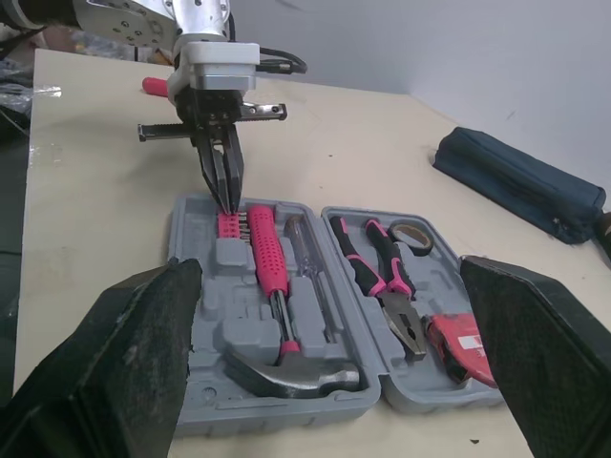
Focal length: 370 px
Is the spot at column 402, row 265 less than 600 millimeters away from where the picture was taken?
Yes
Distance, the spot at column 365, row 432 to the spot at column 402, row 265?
146 millimeters
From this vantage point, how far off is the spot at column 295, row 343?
220 millimeters
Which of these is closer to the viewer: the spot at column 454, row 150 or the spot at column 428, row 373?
The spot at column 428, row 373
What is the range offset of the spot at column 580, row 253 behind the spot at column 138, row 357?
419 millimeters
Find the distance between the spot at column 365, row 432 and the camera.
197 millimeters
